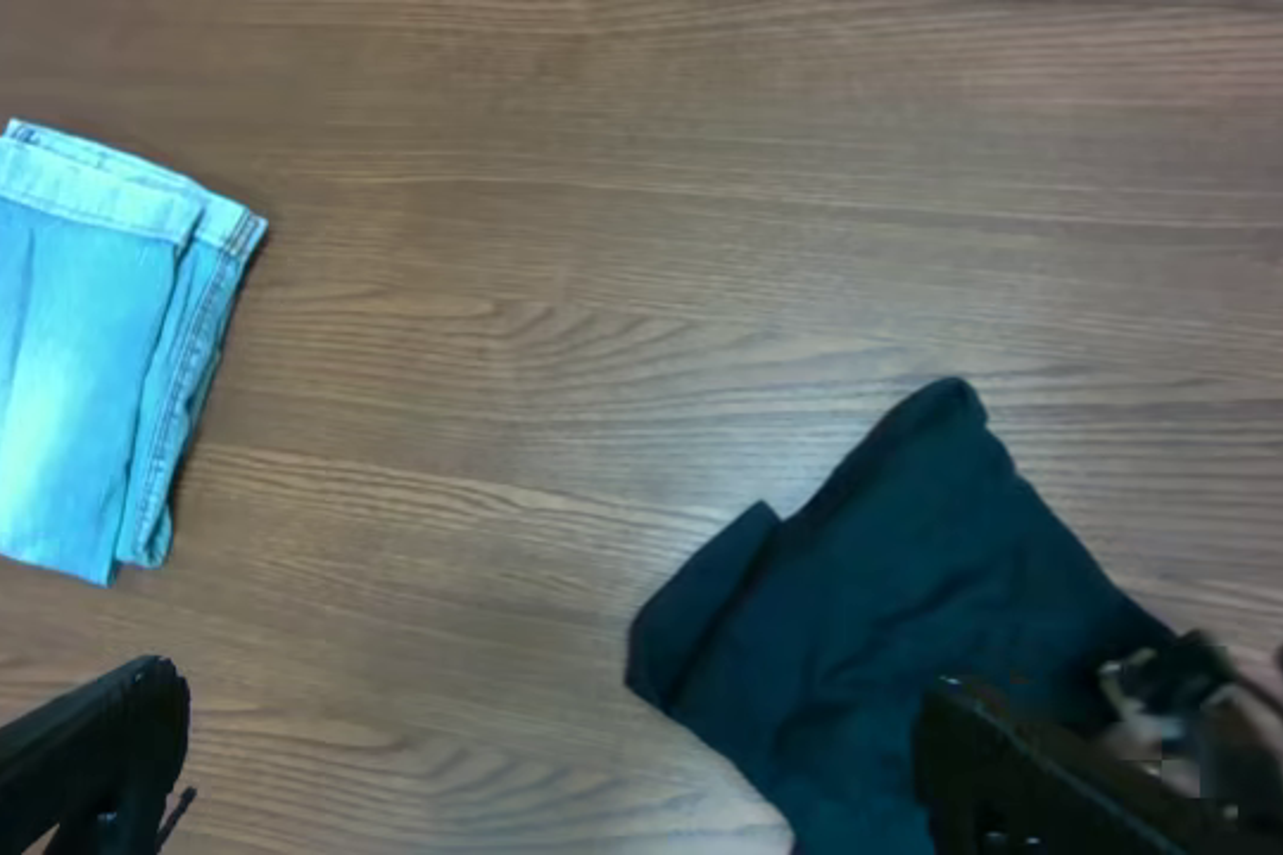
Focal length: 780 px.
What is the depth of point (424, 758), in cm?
46.9
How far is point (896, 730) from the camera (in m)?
0.412
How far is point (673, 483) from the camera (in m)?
0.484
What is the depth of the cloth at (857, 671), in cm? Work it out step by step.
Actual span: about 22.9 cm
Endpoints: (739, 768), (1050, 515)
Apparent span = sqrt((1050 - 739)^2 + (768 - 515)^2) = 401 px
Depth = focal length * actual span / apparent span = 780 * 22.9 / 401 = 44.5 cm
